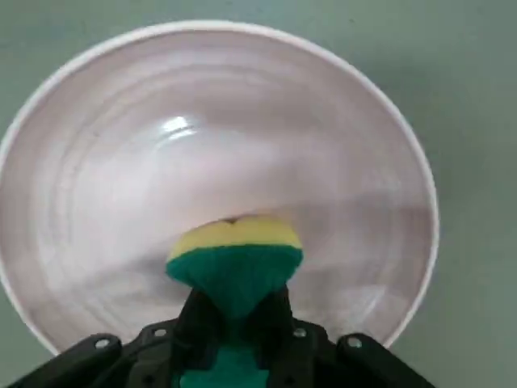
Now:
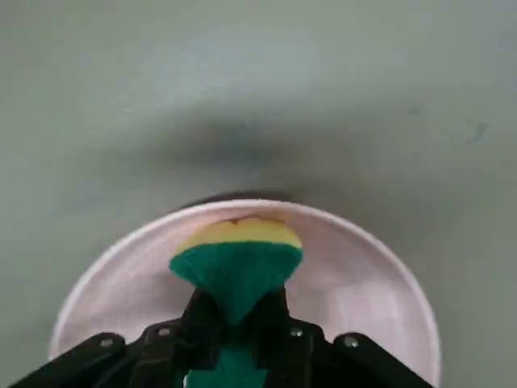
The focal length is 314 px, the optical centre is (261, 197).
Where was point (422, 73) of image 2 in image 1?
out of view
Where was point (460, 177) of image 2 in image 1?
[492, 39]
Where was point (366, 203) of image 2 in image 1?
[371, 64]
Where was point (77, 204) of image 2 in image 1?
[14, 32]
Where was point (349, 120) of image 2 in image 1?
out of view
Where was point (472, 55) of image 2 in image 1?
out of view
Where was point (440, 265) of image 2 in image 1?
[450, 154]
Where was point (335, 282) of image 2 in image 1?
[325, 160]
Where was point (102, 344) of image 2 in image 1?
on the gripper
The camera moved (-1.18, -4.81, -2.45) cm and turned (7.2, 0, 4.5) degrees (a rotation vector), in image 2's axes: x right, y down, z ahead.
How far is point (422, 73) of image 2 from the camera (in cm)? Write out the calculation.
In image 1: out of view, so can't triangulate
Depth by eye: about 15.4 cm
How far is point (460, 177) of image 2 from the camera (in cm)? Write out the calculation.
In image 1: (492, 39)
Lens distortion: small
With the camera's turn undone = (492, 39) rotated by (-7.2, 0, -4.5) degrees = (468, 69)
Shift in y = 69 - 177 = -108 px
Pixels from centre = 69 - 197 = -128 px
Depth = (focal length * move down - pixels from centre * move ahead) / shift = (314 * (-4.81) - (-128) * (-2.45)) / (-108) = (-1510.34 - 313.6) / (-108) = -1823.94 / (-108) = 16.9 cm
